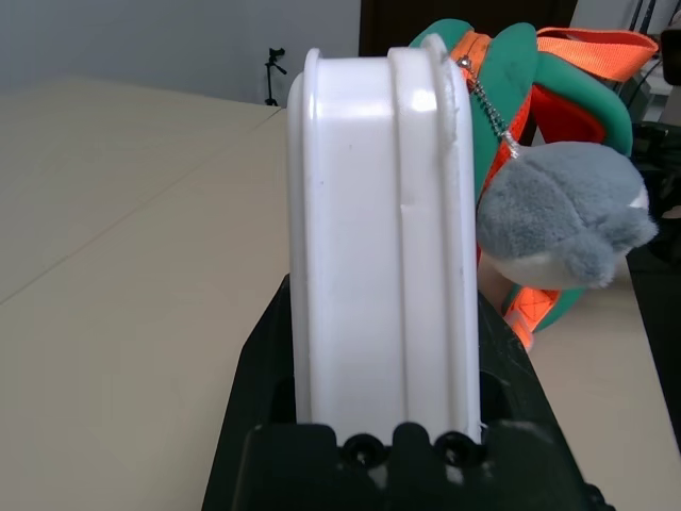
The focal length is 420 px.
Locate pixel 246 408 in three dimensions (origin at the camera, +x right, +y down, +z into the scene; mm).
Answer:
(-17, 27, 75)

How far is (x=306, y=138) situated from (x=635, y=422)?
0.38 metres

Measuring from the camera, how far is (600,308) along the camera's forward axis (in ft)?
1.41

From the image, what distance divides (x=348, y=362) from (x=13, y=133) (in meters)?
0.83

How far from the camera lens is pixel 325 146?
0.239ft

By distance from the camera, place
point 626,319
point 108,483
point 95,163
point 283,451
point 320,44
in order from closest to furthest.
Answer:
point 283,451 < point 108,483 < point 626,319 < point 95,163 < point 320,44

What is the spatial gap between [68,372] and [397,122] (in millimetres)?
356

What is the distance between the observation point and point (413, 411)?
7.1 centimetres

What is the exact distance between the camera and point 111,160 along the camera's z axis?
61.5 cm

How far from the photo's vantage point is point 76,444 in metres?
0.28

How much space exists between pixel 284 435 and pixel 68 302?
400mm

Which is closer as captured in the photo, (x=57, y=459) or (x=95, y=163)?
(x=57, y=459)

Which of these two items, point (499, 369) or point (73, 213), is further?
point (73, 213)

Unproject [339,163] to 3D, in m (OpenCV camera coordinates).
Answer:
(-0.001, -0.016, 0.073)

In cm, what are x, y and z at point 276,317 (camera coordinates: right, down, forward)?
(-1.5, 1.3, 9.4)

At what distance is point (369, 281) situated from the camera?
73 millimetres

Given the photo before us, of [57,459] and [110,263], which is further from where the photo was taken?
[110,263]

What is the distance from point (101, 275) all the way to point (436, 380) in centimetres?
43.0

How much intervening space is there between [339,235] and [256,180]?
56.1 centimetres

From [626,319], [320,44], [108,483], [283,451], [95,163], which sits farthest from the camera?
[320,44]

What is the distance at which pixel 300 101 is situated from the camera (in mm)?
74

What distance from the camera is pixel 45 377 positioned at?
0.32m

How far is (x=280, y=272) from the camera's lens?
0.45m
